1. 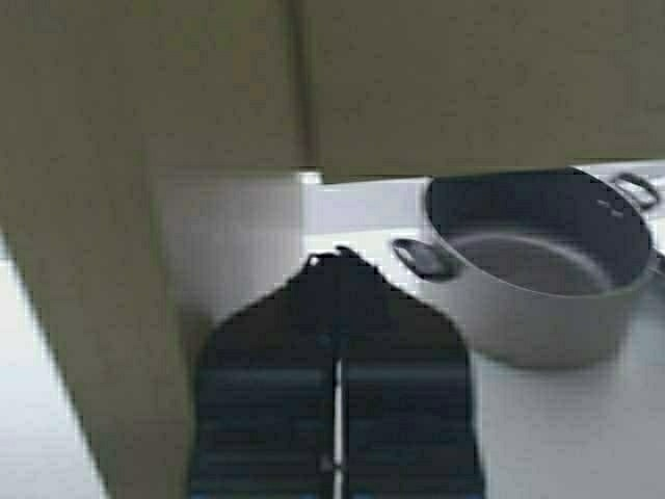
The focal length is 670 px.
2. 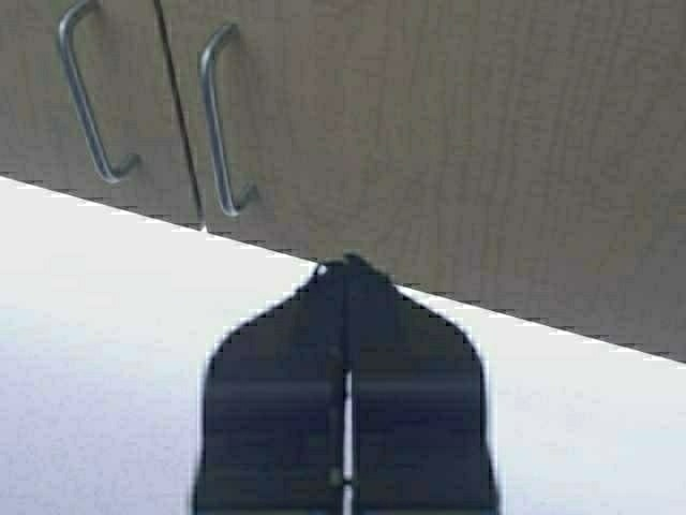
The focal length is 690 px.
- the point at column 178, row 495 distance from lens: 58 cm.
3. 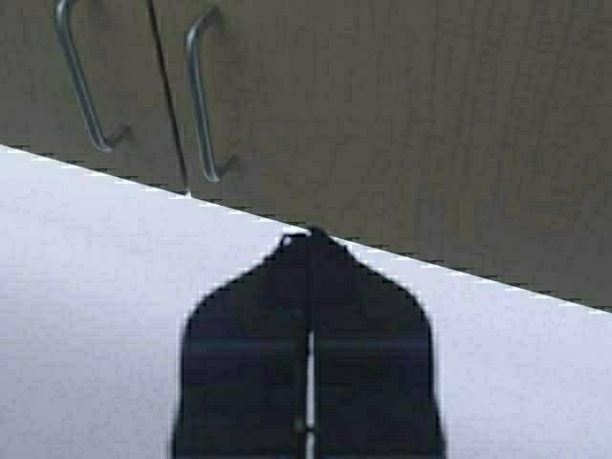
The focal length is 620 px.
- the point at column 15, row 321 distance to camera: 66 cm.
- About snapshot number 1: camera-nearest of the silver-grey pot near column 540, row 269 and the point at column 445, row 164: The point at column 445, row 164.
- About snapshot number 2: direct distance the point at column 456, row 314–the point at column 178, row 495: 32 cm.
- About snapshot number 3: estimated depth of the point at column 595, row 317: 70 cm.
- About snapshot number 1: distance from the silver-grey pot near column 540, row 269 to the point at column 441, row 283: 18 cm.
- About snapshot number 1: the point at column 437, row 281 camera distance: 77 cm.
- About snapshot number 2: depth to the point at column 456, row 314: 72 cm.
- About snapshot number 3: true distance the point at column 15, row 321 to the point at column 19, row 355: 4 cm.
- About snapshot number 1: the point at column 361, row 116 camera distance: 53 cm.
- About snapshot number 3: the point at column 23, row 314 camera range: 67 cm.
